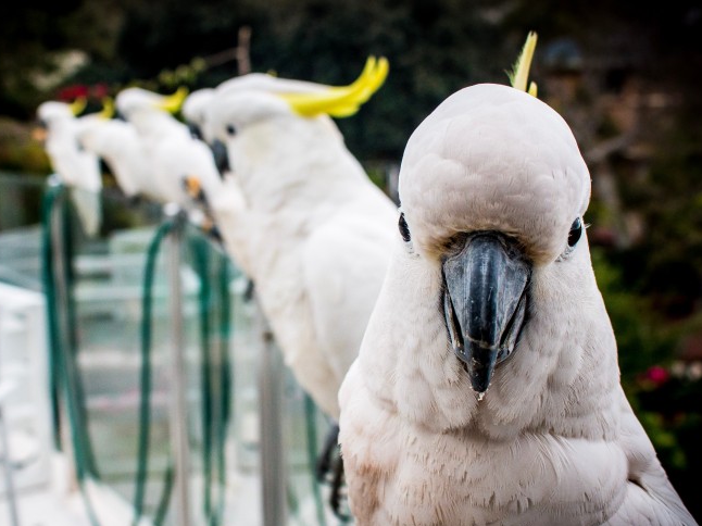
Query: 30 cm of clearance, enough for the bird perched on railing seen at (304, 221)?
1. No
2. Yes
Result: 2. Yes
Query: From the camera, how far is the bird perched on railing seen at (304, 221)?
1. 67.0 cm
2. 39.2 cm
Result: 1. 67.0 cm
